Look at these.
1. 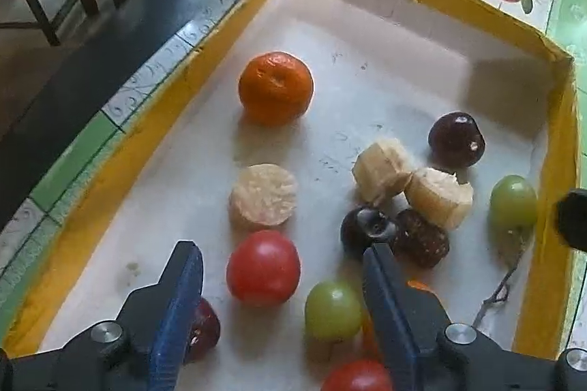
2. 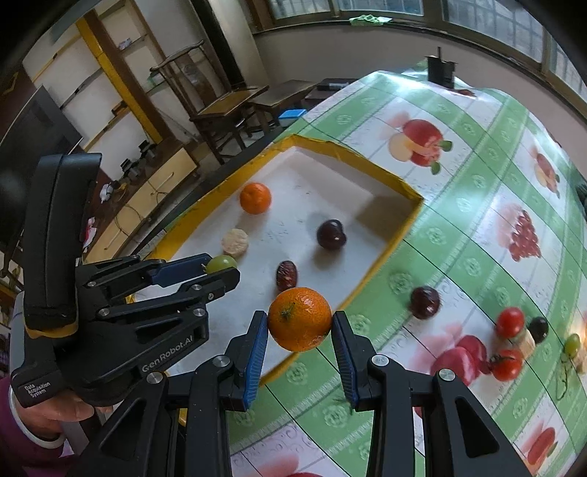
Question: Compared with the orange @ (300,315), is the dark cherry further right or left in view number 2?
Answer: right

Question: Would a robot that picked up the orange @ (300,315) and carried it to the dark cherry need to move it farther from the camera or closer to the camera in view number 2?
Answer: farther

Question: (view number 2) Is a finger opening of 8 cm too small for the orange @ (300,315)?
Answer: nope

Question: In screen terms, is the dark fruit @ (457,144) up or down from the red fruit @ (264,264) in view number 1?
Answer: up

